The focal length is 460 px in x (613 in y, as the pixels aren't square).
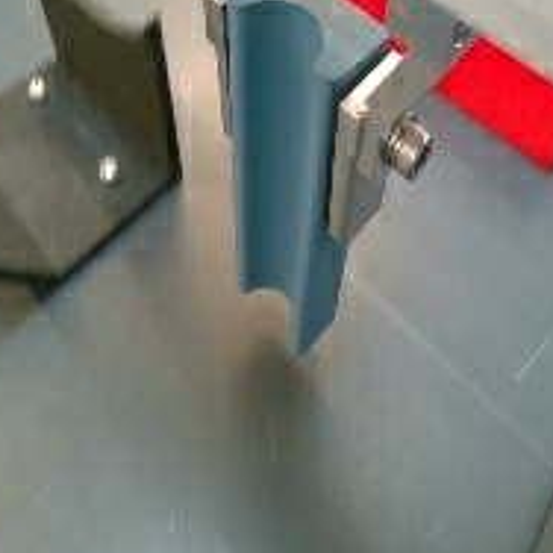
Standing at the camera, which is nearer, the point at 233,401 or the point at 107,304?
the point at 233,401

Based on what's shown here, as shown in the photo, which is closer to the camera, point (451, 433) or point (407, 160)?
point (407, 160)

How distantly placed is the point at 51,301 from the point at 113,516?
0.086 metres

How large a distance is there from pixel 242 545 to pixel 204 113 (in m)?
0.189

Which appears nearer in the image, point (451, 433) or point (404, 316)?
point (451, 433)

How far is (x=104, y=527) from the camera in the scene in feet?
0.575

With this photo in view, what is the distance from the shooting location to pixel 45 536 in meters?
0.174

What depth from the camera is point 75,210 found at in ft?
0.775

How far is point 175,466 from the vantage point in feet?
0.611

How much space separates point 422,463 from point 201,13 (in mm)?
274

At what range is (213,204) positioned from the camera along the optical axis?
249 millimetres

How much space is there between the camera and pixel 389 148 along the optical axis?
11.1 cm

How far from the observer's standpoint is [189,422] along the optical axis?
194 mm

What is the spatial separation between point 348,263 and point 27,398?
154 millimetres

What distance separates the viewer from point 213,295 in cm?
22.3

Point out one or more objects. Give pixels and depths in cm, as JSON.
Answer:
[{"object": "fixture", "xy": [39, 125], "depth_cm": 26.5}, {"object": "dark desk", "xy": [175, 463], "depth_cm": 18.7}, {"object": "red-orange board", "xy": [513, 98], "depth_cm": 25.8}]

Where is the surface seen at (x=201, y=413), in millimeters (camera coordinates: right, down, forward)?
(-32, 43, 196)

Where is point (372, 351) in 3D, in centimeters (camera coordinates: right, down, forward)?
(4.4, 2.6, 21.0)
